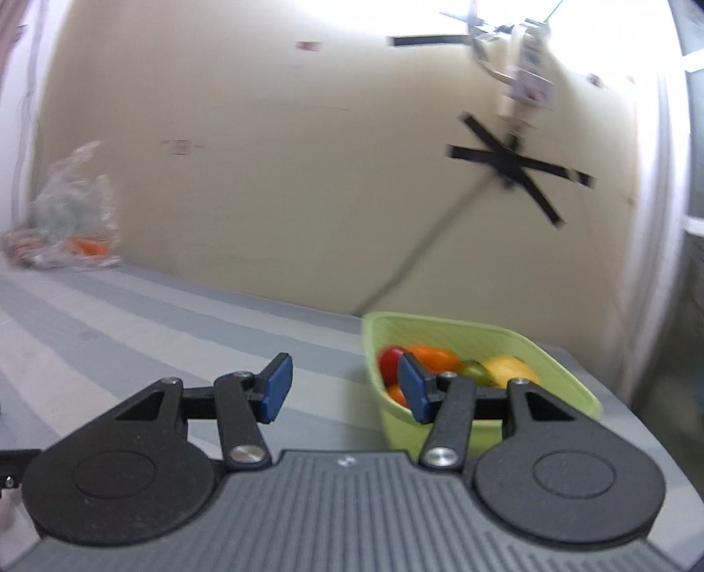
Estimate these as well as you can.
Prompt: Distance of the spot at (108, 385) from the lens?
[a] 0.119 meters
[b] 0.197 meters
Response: [b]

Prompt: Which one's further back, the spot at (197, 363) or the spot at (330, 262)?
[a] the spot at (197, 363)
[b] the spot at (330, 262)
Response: [b]

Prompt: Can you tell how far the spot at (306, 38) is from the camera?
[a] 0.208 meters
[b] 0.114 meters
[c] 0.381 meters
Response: [c]

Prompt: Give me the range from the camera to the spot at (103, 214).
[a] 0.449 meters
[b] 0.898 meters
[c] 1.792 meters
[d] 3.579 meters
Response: [a]

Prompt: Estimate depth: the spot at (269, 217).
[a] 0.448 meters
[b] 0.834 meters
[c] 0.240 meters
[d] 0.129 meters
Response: [a]

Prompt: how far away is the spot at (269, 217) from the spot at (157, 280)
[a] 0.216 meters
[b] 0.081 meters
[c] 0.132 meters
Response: [a]

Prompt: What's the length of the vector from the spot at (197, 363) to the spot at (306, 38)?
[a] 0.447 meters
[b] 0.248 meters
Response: [a]

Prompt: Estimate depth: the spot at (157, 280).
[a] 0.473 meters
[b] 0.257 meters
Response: [a]

